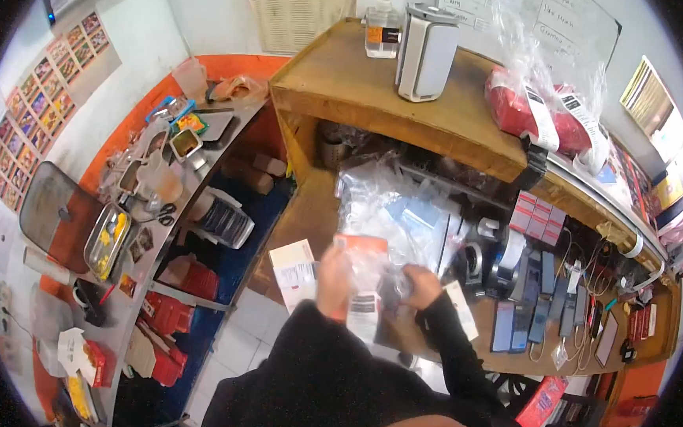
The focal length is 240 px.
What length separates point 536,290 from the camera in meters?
0.610

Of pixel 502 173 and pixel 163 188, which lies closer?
pixel 502 173

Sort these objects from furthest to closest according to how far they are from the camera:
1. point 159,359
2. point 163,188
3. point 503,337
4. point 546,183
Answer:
point 159,359 > point 163,188 > point 503,337 > point 546,183

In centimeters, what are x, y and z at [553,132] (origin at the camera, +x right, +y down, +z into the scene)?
(38.5, -14.4, 28.9)

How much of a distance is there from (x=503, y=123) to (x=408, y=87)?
0.668 feet

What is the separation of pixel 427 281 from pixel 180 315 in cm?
149.7

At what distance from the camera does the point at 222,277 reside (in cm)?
128.9

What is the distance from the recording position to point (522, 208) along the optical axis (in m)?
0.632

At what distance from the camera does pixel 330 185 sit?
2.653 feet

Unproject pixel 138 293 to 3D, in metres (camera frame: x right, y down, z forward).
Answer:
(-0.720, 0.288, 0.592)

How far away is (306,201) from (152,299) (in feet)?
4.431

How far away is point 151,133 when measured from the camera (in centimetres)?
81.8

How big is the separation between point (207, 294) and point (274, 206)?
0.724m

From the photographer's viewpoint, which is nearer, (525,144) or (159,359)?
(525,144)

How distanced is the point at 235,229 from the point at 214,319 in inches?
22.98

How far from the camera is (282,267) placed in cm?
59.0

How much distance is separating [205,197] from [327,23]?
46.89 inches

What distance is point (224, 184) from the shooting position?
1.641m

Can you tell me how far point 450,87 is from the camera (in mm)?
444

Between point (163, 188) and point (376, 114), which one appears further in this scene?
point (163, 188)

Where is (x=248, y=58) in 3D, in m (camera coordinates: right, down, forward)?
(-0.580, -0.956, 1.189)

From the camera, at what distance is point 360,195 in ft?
2.354

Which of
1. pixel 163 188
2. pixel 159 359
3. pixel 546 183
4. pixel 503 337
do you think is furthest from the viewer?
pixel 159 359
